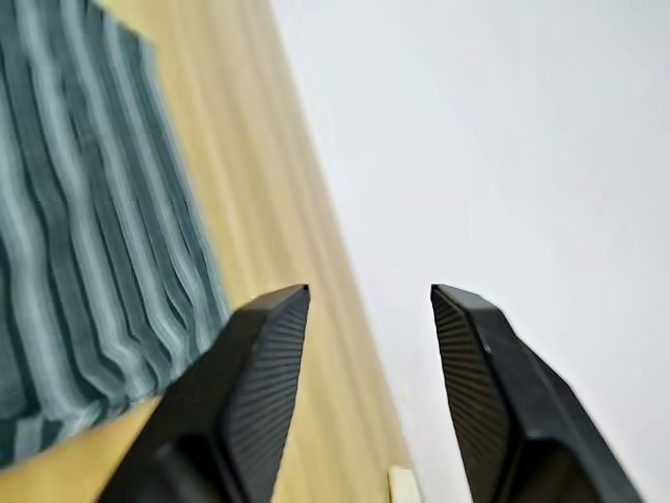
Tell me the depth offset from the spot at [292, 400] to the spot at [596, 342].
~45.2 centimeters

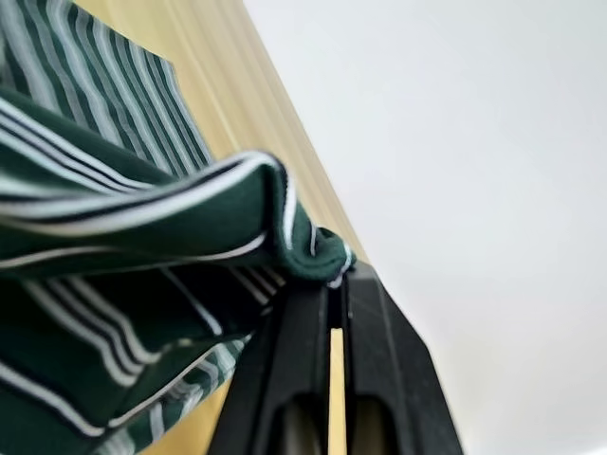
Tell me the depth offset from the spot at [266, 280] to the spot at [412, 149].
~50.5 centimeters

